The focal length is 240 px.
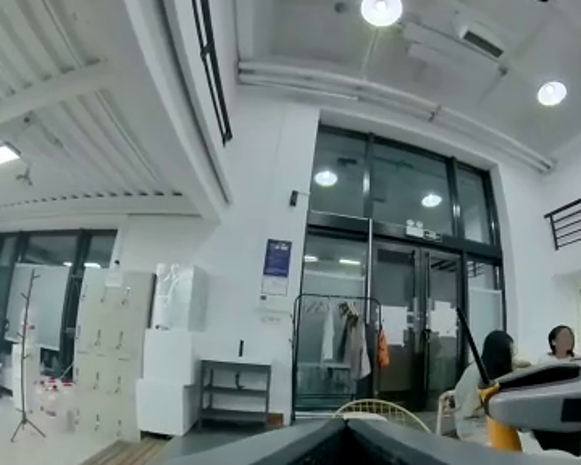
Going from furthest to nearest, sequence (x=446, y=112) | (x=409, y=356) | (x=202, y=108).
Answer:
(x=446, y=112) > (x=409, y=356) > (x=202, y=108)

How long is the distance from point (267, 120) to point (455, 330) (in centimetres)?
413.5

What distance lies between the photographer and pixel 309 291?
2954 mm

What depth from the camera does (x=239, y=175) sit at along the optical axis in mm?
3285

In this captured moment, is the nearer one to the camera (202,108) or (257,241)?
(202,108)

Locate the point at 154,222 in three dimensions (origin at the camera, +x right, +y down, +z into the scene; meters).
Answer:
(-1.687, -0.189, 3.026)

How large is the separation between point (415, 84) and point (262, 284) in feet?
13.622

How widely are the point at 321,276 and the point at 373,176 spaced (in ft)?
6.045

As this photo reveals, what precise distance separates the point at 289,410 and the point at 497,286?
383.4 cm

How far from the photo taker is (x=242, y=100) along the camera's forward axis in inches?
151.13

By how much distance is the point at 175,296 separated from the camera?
2.320 metres

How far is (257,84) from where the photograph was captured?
3.800m

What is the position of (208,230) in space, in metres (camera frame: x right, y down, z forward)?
(-0.964, -0.049, 2.978)

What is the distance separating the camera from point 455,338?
2.751 meters

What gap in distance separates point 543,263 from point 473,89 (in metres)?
3.335

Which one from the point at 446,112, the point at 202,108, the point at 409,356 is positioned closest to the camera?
the point at 202,108

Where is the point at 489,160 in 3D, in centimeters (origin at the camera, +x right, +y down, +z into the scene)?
(352.9, -157.3, 370.1)

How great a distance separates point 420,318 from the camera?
9.392 ft

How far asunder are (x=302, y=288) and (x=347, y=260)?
28.05 inches

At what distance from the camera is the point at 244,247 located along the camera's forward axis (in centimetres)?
289.4

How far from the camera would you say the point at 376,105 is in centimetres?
382.1

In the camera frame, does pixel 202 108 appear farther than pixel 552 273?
No
